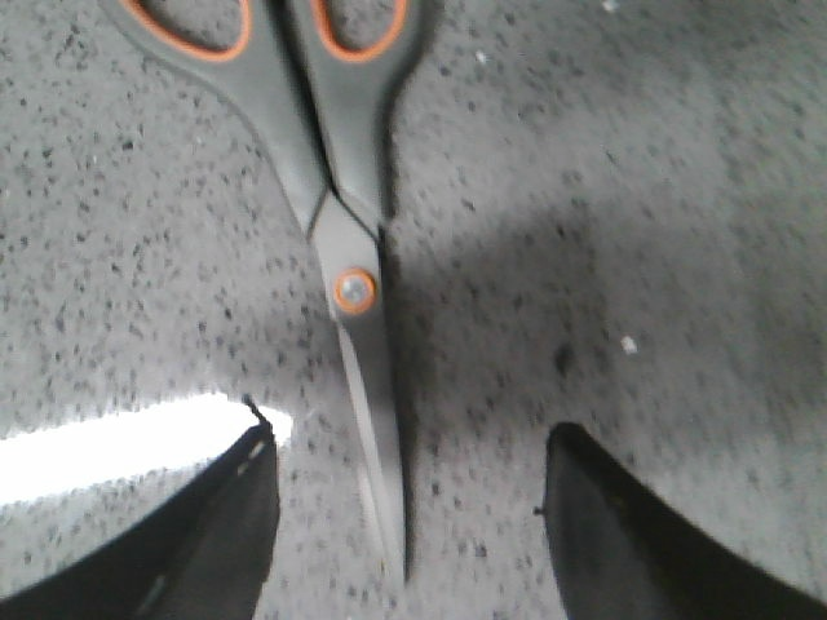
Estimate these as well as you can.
- tool tip to the scissors at pixel <352, 289> along axis: 54mm
- the scissors at pixel <352, 289> lateral displacement: 17mm left
